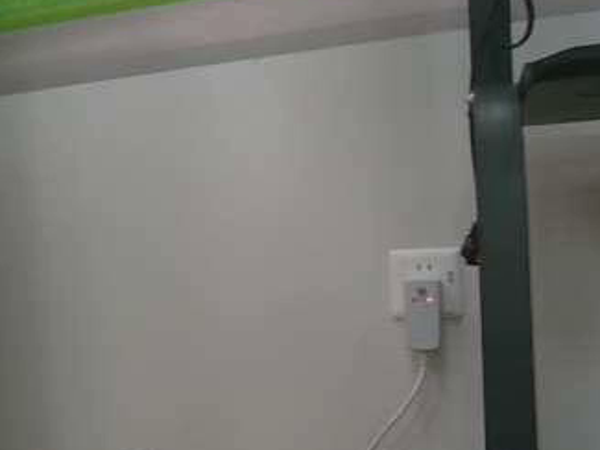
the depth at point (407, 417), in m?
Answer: It's roughly 0.899m from the lens.
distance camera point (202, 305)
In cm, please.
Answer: The depth is 97.3cm.
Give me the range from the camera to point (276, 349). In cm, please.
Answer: It's 94.6cm away.
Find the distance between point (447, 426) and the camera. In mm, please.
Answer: Depth: 886mm.
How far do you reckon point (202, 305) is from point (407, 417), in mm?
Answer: Approximately 309mm.
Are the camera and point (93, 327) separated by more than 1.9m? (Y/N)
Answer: N
